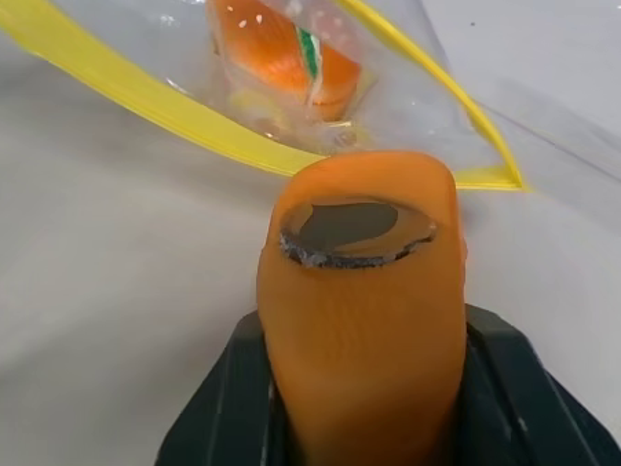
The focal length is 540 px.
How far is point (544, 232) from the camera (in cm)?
15.9
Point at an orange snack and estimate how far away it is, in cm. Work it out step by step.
Location: (362, 258)
Edge pixels: (269, 352), (464, 352)
Size in pixels = 464 - 269 = 195 px
Physical size ~ 2.4 cm
Distance = focal length * physical size / size in pixels = 540 * 2.4 / 195 = 6.6 cm
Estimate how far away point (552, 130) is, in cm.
19.9
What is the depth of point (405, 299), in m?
0.063
